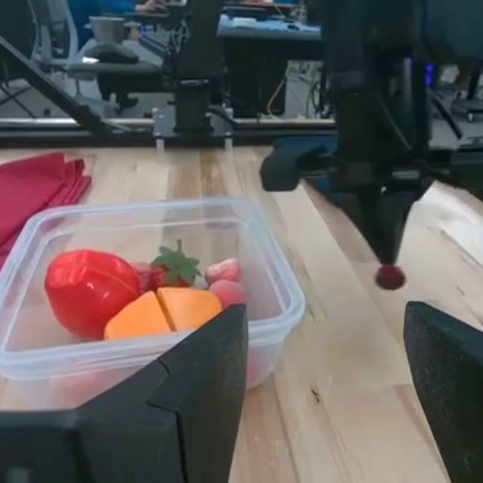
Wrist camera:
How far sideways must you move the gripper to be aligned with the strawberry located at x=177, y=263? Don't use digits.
Left by nine centimetres.
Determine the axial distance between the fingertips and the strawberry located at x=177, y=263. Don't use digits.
Twenty centimetres.
